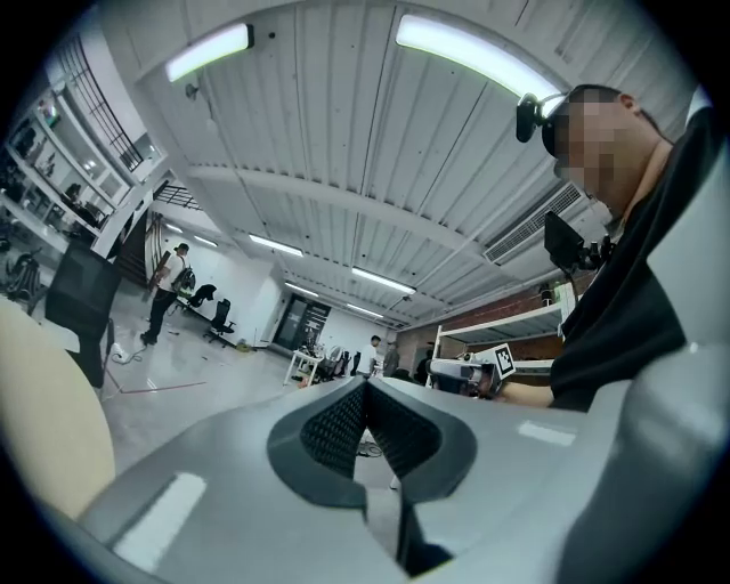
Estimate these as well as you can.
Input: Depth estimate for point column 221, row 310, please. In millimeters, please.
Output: The camera is 3898 millimeters from point column 221, row 310.
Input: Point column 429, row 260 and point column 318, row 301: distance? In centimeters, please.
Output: roughly 332.4 centimeters
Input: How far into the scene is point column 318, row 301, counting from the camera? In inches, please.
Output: Around 192.8 inches.
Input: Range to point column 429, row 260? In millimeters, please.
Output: I'd estimate 2723 millimeters.
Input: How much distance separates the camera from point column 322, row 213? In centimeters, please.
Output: 252.7 centimeters from the camera.
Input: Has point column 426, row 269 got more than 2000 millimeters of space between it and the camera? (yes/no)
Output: yes
